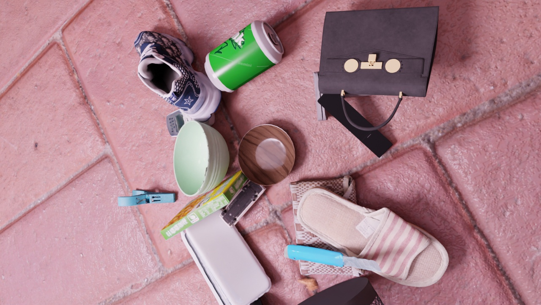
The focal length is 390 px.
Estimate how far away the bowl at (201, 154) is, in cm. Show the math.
Opposite edges: (195, 120), (195, 195)
True size parallel to the image plane ≈ 15.3 cm
Size in the image = 195 - 120 = 75 px
Distance = focal length · true size / size in the image = 390 · 15.3 / 75 = 79.6 cm
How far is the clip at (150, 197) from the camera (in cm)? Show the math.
Opposite edges: (117, 199), (175, 194)
True size parallel to the image plane ≈ 13.3 cm
Size in the image = √((175 - 117)² + (199 - 194)²) = 58 px
Distance = focal length · true size / size in the image = 390 · 13.3 / 58 = 89.4 cm
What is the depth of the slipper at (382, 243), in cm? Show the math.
Opposite edges: (303, 194), (441, 277)
True size parallel to the image plane ≈ 27.2 cm
Size in the image = √((441 - 303)² + (277 - 194)²) = 161 px
Distance = focal length · true size / size in the image = 390 · 27.2 / 161 = 65.9 cm
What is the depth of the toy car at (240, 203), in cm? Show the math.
Opposite edges: (258, 184), (225, 222)
True size parallel to the image plane ≈ 10.3 cm
Size in the image = √((258 - 225)² + (222 - 184)²) = 50 px
Distance = focal length · true size / size in the image = 390 · 10.3 / 50 = 80.3 cm
